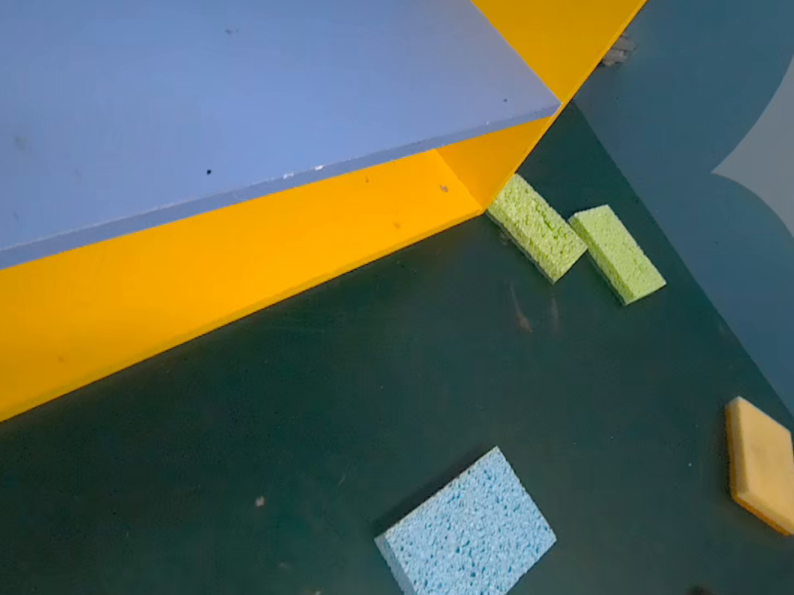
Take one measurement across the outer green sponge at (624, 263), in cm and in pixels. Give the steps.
True size ≈ 11.1 cm
Endpoints: (586, 210), (647, 295)
Size in the image = √((647 - 586)² + (295 - 210)²) = 105 px
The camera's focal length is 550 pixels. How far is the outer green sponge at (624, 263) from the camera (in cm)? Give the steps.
Depth = focal length · true size / size in the image = 550 · 11.1 / 105 = 58.1 cm
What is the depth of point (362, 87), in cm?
35.9
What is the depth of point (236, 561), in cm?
32.0
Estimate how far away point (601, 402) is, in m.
0.518
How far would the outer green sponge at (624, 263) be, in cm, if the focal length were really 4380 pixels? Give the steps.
Depth = focal length · true size / size in the image = 4380 · 11.1 / 105 = 463.0 cm
